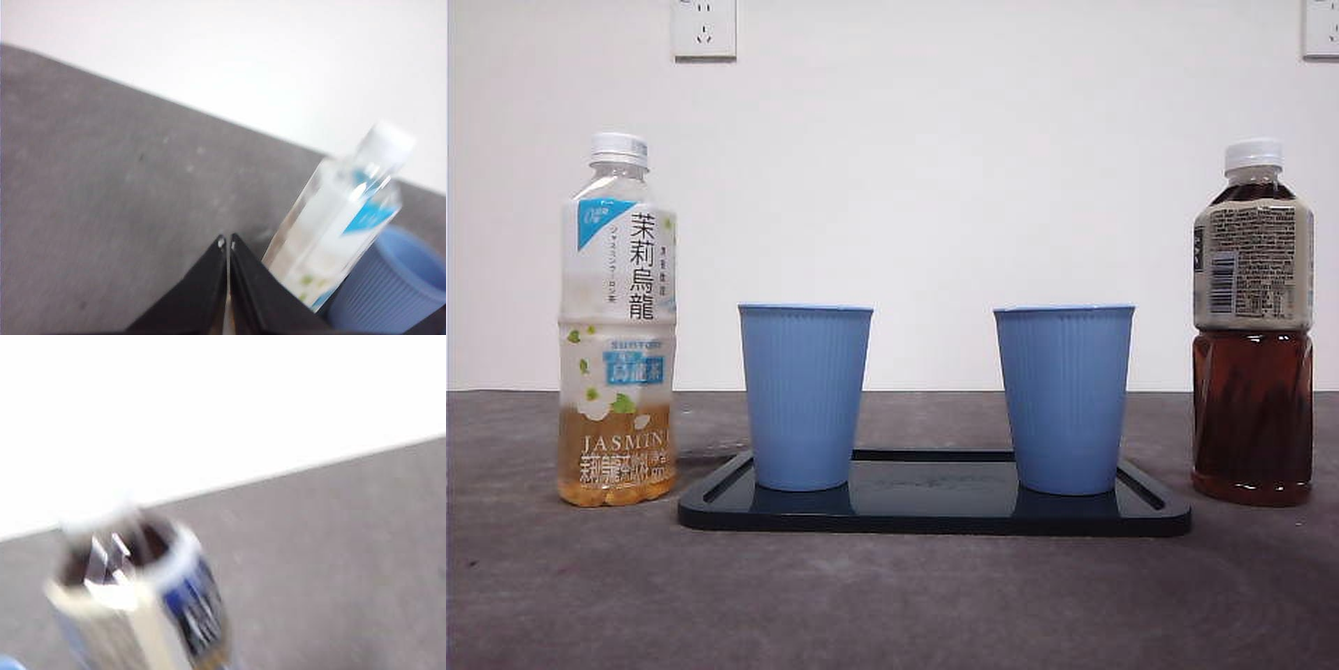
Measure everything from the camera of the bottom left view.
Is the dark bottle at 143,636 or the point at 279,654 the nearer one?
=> The dark bottle at 143,636 is closer to the camera.
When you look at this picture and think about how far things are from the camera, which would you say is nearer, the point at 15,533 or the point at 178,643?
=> The point at 178,643 is the nearer one.
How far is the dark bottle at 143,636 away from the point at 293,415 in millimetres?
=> The distance is about 543 millimetres.
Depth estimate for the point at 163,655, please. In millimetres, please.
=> 210 millimetres.
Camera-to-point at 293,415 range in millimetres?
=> I'd say 717 millimetres.
